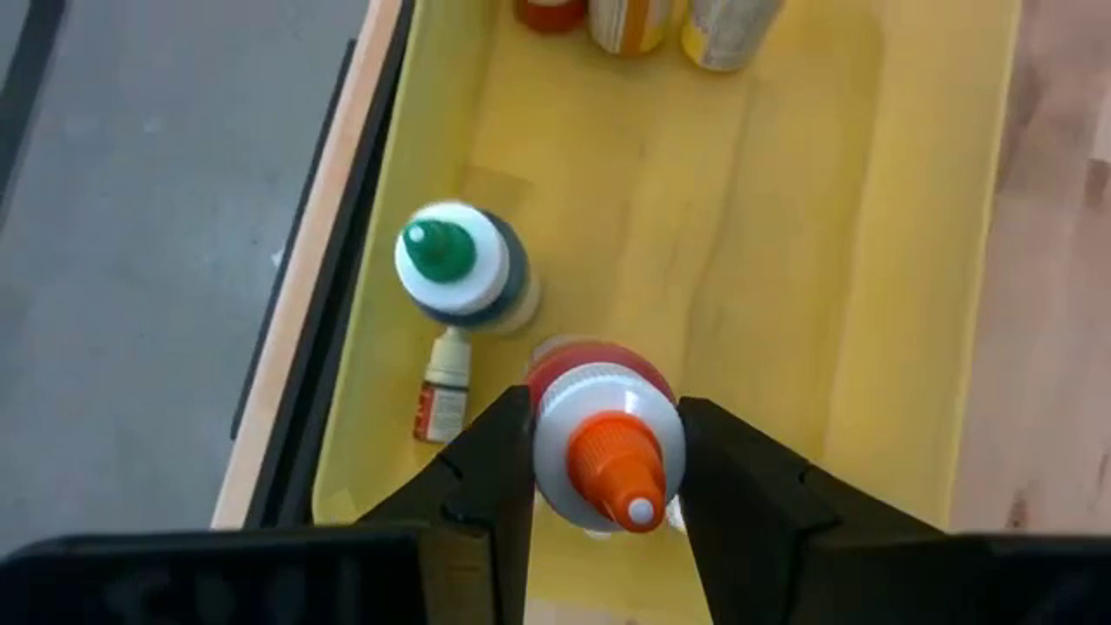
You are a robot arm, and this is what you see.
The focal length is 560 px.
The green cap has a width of 1.6 centimeters.
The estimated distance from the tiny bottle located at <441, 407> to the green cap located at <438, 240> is 10.1 centimeters.
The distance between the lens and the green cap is 13.0 centimeters.
